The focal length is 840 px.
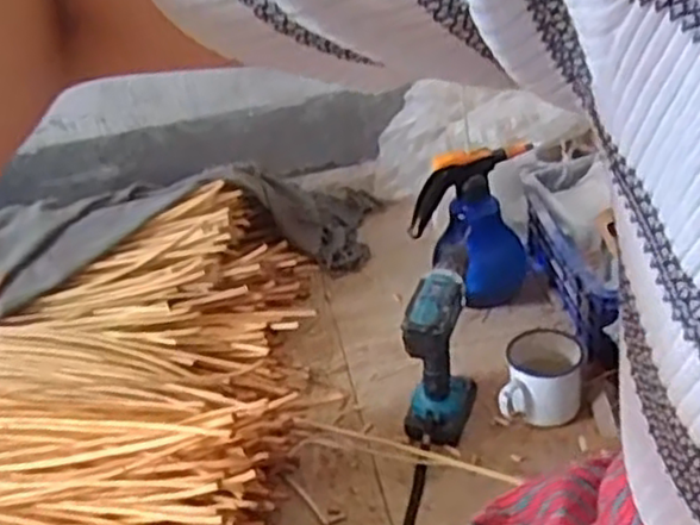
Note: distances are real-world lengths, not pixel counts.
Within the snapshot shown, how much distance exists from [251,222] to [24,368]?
0.464 metres

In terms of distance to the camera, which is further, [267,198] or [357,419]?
[267,198]

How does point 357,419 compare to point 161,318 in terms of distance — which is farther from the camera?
point 161,318

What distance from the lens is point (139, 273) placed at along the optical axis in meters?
1.288

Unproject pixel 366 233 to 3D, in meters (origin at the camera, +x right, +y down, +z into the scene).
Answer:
(0.028, -0.051, 1.485)

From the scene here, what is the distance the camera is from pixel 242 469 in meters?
0.922

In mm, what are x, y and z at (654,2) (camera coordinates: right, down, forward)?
(80, -69, 221)

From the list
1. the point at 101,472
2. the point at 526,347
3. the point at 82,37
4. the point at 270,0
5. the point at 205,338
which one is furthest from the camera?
the point at 205,338

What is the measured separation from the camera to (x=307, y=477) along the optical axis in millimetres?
1081

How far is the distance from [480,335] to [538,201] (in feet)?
0.726

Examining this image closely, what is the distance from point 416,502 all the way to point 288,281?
43.9cm

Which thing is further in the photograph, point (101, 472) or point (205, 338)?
point (205, 338)

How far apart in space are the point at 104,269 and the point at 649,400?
112.6cm

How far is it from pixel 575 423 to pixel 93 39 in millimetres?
927

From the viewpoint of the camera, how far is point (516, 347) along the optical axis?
112.2 cm

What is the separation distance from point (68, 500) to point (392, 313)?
1.862 feet

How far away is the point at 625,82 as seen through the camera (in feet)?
0.788

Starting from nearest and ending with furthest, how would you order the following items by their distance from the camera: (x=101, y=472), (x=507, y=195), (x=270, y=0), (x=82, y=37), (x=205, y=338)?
(x=270, y=0) < (x=82, y=37) < (x=101, y=472) < (x=205, y=338) < (x=507, y=195)

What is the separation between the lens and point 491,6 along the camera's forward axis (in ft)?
0.825

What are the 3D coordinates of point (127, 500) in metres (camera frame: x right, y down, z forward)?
(-0.244, 0.261, 0.930)

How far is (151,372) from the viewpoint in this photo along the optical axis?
1.159 m

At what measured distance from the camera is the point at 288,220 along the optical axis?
4.769ft

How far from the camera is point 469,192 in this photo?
1.193 metres
